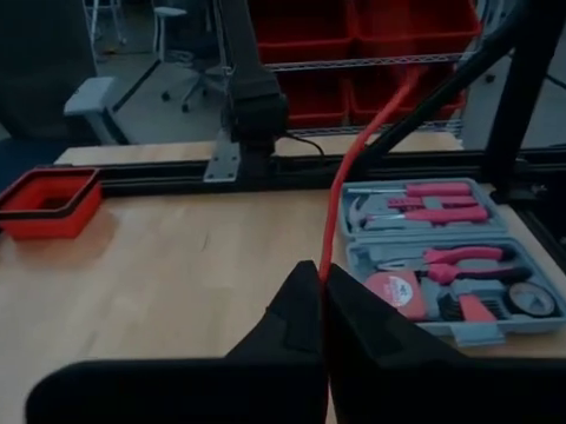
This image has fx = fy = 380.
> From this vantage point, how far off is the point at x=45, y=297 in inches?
17 inches.
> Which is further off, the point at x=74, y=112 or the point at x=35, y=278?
The point at x=74, y=112.
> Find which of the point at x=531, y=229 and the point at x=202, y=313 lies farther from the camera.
The point at x=531, y=229.
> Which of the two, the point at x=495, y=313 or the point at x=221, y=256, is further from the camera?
The point at x=221, y=256.
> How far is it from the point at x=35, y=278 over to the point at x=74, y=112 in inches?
27 inches.
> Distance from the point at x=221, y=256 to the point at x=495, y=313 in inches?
12 inches.
